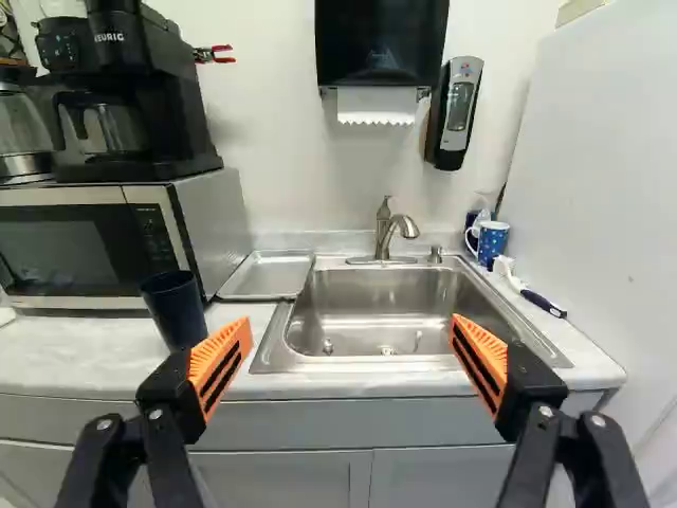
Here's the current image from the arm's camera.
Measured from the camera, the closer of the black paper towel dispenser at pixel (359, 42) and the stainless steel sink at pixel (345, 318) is the black paper towel dispenser.
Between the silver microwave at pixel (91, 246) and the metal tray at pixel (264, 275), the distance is 0.407 m.
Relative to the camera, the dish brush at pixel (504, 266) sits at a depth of 0.805 m.
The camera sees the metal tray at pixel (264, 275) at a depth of 0.817 m.
